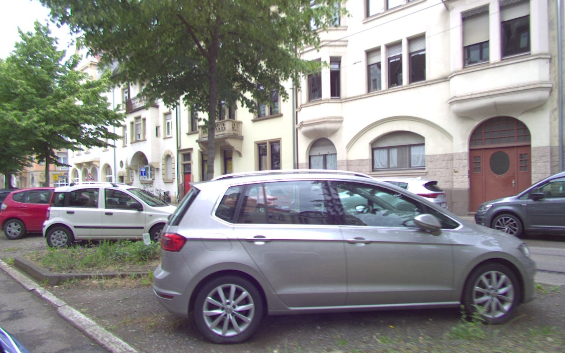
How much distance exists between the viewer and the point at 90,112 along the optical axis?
1310cm

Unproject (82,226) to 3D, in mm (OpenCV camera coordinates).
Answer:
(-4606, 1125, 7669)

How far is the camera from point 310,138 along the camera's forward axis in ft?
58.8

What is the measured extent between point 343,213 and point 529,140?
39.6ft

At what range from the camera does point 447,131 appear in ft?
44.4

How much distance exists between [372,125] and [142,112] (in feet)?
70.7

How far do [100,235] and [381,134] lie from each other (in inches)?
479

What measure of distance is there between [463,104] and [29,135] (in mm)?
15528

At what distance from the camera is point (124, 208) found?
785cm

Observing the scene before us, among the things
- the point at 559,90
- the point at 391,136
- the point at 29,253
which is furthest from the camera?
the point at 391,136

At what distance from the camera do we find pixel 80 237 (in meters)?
7.70

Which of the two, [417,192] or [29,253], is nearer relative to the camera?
[417,192]

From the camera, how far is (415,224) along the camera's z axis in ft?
10.9

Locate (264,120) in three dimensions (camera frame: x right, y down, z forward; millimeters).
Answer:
(-1060, -3302, 20469)

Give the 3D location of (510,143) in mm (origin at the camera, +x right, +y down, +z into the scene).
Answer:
(8325, -1181, 12212)

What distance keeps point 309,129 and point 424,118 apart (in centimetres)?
560

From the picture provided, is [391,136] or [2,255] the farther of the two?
[391,136]

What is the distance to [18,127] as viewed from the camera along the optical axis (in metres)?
11.1

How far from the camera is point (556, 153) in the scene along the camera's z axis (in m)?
11.3

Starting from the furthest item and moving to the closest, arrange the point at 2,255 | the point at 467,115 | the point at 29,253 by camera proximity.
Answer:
the point at 467,115, the point at 2,255, the point at 29,253

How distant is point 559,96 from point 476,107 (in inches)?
95.2

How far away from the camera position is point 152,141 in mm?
28510

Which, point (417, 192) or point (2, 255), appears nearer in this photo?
point (417, 192)
